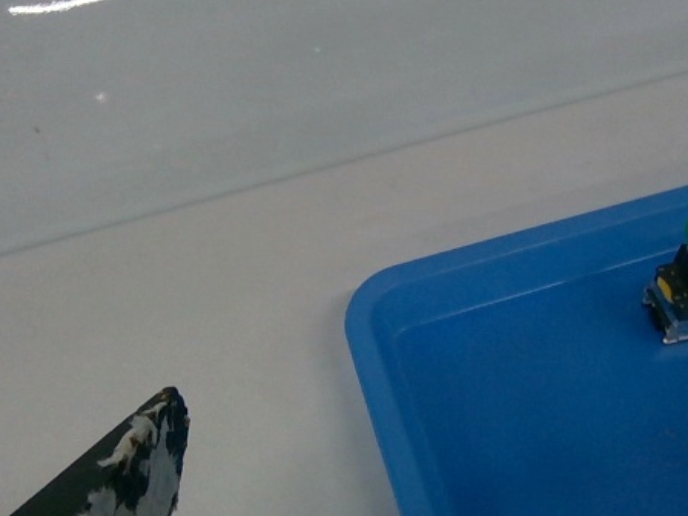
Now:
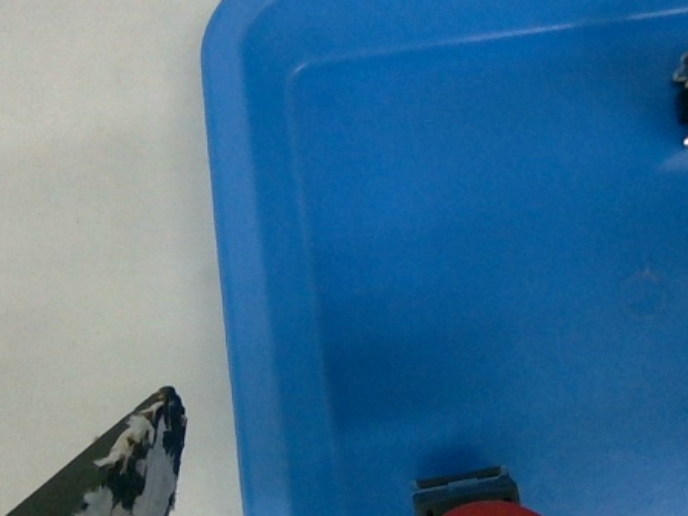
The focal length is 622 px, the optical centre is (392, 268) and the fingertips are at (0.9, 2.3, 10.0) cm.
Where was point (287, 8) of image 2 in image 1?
[394, 294]
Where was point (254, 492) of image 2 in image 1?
out of view
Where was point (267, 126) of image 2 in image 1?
[393, 368]
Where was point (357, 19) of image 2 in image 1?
[435, 296]
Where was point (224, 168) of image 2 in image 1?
[373, 391]
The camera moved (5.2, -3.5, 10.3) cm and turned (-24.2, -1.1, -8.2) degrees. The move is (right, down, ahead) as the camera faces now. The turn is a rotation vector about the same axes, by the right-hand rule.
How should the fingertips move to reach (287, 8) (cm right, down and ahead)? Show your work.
Same point in image 1: (394, 294)
Lens distortion: small
With the camera's turn undone = (394, 294) rotated by (24.2, 1.1, 8.2) degrees = (423, 21)
Shift in x = 423 - 287 = 136 px
Pixels from centre = 423 - 392 = 31 px
Depth = (focal length * move right - pixels from centre * move ahead) / shift = (622 * 5.2 - 31 * 10.3) / 136 = (3234.4 - 319.3) / 136 = 2915.1 / 136 = 21.4 cm
Right of the camera = (x - centre x) * depth / focal length = (287 - 392) * 21.4 / 622 = -3.6 cm
Down from the camera = (y - centre y) * depth / focal length = (8 - 268) * 21.4 / 622 = -8.9 cm
From the fingertips = (right, down, depth) - fingertips = (-3.6, -8.9, 21.4) - (0.9, 2.3, 10.0) = (-4.5, -11.2, 11.4) cm
Would closing now pinch that exact spot? no
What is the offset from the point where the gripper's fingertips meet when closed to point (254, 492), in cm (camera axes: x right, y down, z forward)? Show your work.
Same point in image 1: out of view, so can't triangulate
Estimated depth ≈ 17.6 cm
Right of the camera = (x - centre x) * depth / focal length = (254 - 392) * 17.6 / 622 = -3.9 cm
Down from the camera = (y - centre y) * depth / focal length = (492 - 268) * 17.6 / 622 = 6.3 cm
From the fingertips = (right, down, depth) - fingertips = (-3.9, 6.3, 17.6) - (0.9, 2.3, 10.0) = (-4.8, 4.0, 7.6) cm
Would closing now pinch that exact spot? no
